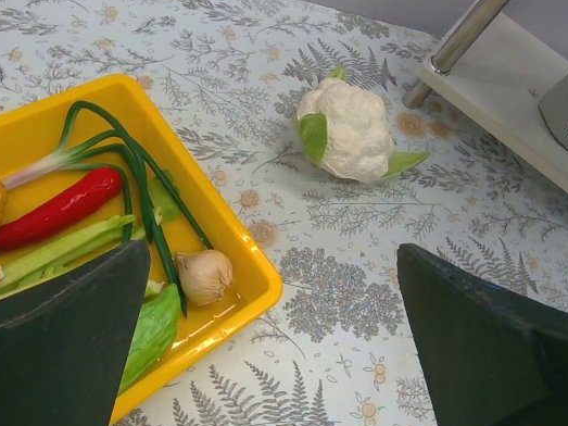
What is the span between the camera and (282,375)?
36.6cm

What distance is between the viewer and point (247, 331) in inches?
14.70

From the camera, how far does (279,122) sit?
0.478 metres

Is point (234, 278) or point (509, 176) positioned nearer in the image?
point (234, 278)

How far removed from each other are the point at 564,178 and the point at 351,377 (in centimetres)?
32.5

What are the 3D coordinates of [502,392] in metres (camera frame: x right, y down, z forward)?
(0.043, 0.035, 0.084)

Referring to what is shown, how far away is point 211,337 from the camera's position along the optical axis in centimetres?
30.2

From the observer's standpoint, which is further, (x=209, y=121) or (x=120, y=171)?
(x=209, y=121)

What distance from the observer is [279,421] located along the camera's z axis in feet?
1.151

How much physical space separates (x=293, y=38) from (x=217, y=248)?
12.36 inches

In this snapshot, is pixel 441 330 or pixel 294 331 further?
pixel 294 331

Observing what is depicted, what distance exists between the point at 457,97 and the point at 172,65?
0.326 metres

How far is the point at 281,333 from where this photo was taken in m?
0.381

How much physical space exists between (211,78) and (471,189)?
334 mm

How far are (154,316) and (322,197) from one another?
21.3 centimetres

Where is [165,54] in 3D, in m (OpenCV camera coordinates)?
(-0.134, -0.179, 0.475)

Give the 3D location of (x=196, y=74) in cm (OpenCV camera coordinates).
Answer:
(-9.9, -15.7, 47.5)

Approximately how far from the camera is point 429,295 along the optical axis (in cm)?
12.3

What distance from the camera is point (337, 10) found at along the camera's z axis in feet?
1.930

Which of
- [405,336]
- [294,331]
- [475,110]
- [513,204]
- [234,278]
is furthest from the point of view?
[513,204]

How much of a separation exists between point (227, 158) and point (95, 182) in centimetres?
13.5

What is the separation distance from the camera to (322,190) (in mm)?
455

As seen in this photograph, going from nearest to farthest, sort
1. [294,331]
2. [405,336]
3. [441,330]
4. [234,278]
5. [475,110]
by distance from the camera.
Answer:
[441,330] < [234,278] < [294,331] < [405,336] < [475,110]
